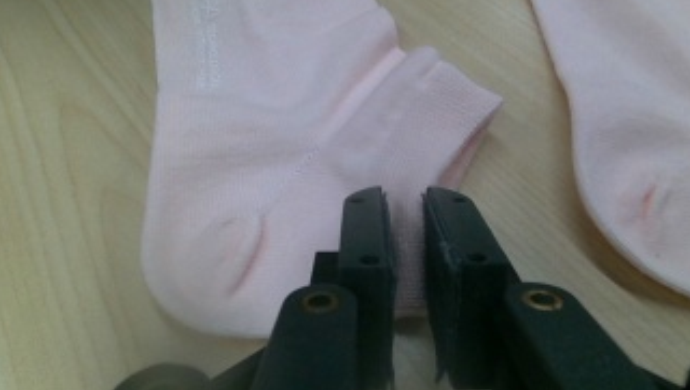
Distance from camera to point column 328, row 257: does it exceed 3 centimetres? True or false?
true
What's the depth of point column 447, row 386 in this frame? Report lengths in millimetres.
Roughly 98 millimetres from the viewpoint.
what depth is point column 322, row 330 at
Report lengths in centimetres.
That's 6.2 centimetres.
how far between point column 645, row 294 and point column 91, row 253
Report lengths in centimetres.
Around 13.8 centimetres, point to point.
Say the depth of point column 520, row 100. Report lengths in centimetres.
That's 14.2 centimetres.
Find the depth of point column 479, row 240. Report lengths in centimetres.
Looks like 7.7 centimetres.
